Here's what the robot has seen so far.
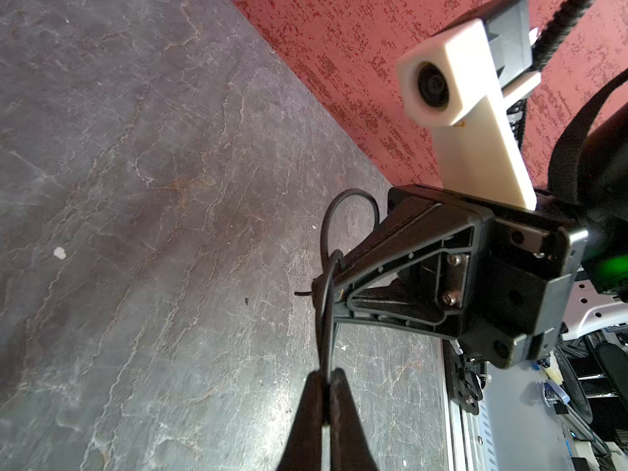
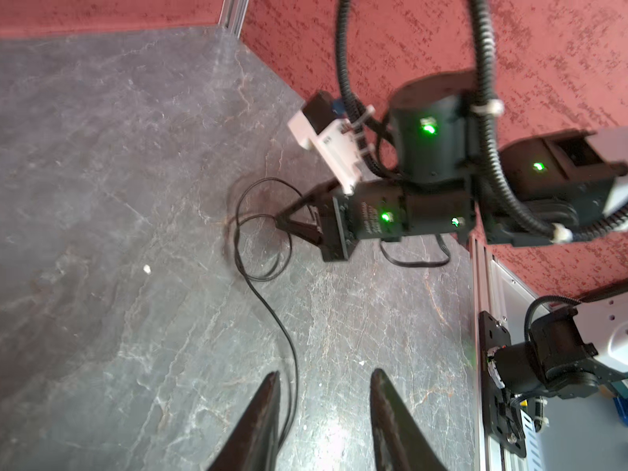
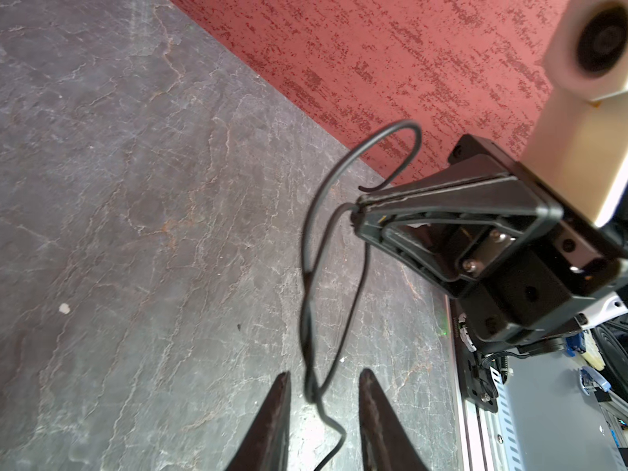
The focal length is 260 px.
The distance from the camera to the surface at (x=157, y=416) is 19.7 centimetres.
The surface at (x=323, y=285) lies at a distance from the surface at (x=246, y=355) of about 12.3 centimetres.
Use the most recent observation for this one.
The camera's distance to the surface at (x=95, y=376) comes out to 19.1 centimetres.
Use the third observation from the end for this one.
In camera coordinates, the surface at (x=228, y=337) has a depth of 21.6 centimetres.
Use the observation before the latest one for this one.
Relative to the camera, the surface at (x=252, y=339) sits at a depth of 26.8 centimetres.
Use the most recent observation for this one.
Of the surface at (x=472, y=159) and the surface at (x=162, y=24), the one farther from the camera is the surface at (x=162, y=24).
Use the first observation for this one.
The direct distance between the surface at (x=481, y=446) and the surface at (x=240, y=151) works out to 50.2 centimetres.
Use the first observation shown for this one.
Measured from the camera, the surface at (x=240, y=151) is 31.5 centimetres away.
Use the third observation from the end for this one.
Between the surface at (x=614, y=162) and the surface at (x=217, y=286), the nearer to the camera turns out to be the surface at (x=614, y=162).
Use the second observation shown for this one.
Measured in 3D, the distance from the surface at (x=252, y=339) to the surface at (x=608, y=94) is 64.5 centimetres.
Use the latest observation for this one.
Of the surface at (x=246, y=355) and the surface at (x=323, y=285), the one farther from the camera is the surface at (x=323, y=285).
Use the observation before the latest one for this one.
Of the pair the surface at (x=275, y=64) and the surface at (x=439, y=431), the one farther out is the surface at (x=275, y=64).
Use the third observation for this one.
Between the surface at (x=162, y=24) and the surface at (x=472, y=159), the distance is 49.7 centimetres.
